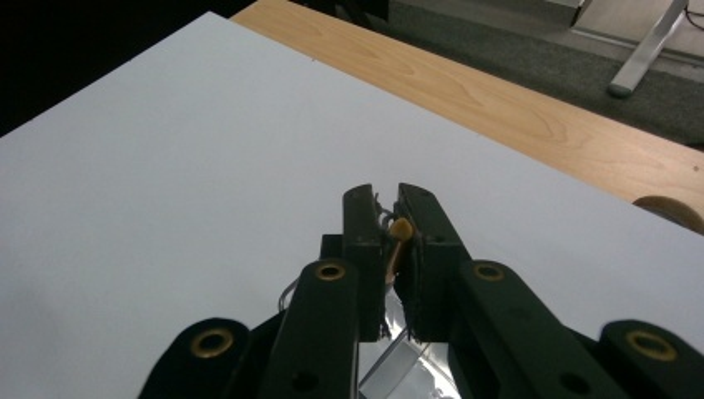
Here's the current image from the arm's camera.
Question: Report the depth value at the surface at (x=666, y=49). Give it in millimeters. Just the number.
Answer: 1262

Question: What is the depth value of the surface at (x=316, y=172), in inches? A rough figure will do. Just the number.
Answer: 12

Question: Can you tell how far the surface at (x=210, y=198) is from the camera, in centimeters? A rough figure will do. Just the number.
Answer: 30

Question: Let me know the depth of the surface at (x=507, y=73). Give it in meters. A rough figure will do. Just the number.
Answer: 1.29

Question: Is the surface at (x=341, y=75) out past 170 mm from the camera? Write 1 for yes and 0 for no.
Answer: 1

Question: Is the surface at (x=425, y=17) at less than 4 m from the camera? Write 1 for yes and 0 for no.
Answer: 1

